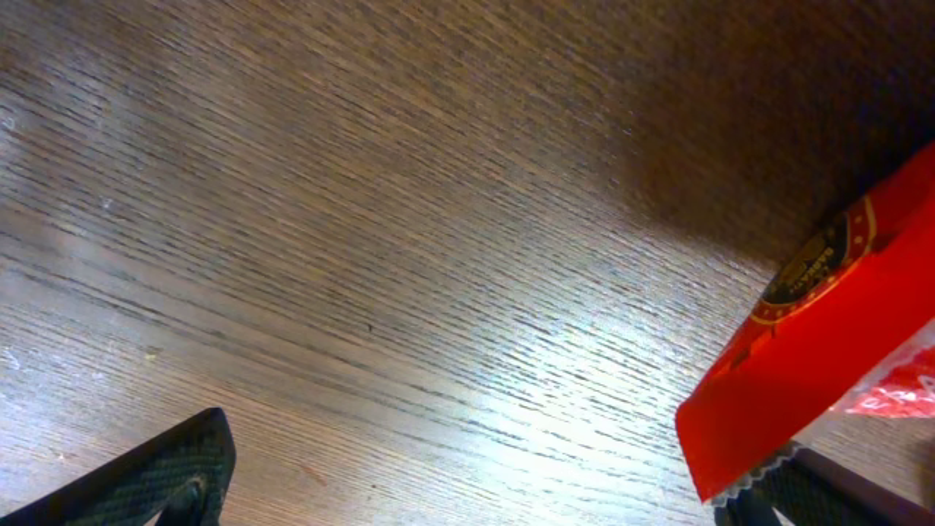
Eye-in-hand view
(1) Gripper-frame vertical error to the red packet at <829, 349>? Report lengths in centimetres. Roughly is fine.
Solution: up by 3
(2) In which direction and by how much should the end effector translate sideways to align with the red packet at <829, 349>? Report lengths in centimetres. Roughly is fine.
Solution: right by 6
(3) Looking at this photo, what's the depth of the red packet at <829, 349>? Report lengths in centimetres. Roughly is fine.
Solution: 7
